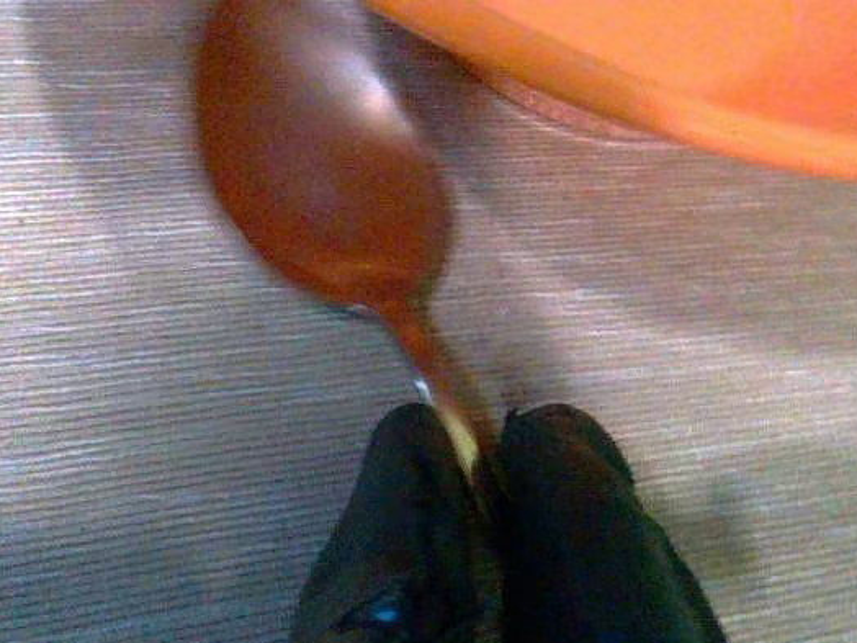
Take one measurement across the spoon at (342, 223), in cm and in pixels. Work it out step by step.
True size: about 3.3 cm
Endpoints: (275, 272), (433, 158)
Size in pixels = sqrt((433 - 275)^2 + (272 - 158)^2) = 195 px
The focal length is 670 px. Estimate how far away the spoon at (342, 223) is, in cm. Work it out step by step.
Distance from the camera = focal length * true size / size in pixels = 670 * 3.3 / 195 = 11.3 cm
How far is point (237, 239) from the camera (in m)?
0.105
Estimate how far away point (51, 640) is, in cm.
8.5
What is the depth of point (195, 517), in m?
0.092
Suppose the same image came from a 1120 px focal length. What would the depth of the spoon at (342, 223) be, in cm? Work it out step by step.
Distance from the camera = focal length * true size / size in pixels = 1120 * 3.3 / 195 = 19.0 cm
